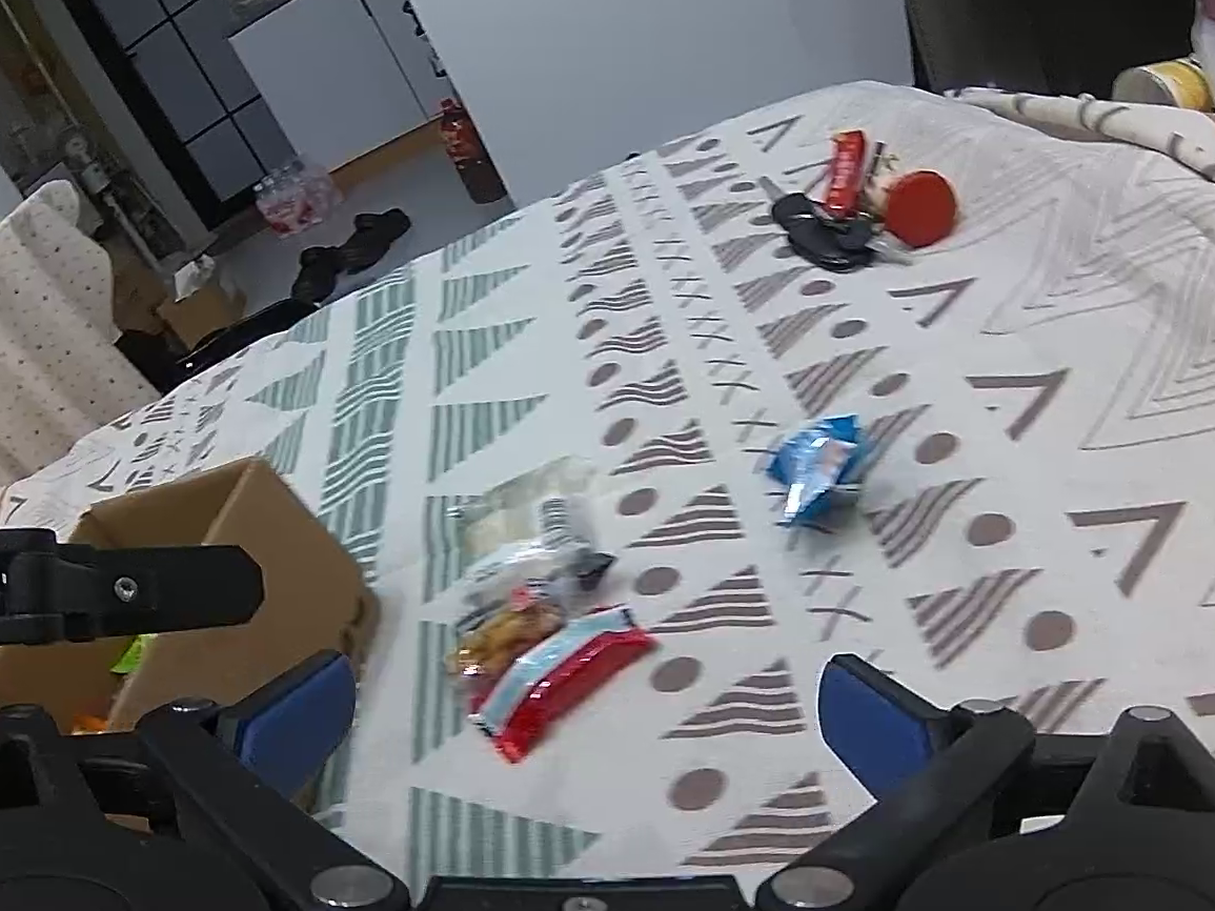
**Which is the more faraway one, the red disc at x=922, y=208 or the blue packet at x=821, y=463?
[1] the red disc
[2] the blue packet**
1

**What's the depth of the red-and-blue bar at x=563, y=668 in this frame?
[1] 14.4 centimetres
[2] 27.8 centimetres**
2

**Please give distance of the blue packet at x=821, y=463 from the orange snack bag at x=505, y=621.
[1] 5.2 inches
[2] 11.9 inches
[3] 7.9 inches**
1

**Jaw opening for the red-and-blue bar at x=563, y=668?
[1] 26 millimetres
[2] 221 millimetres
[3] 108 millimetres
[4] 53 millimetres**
1

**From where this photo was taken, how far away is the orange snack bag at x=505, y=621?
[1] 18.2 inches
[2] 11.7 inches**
2

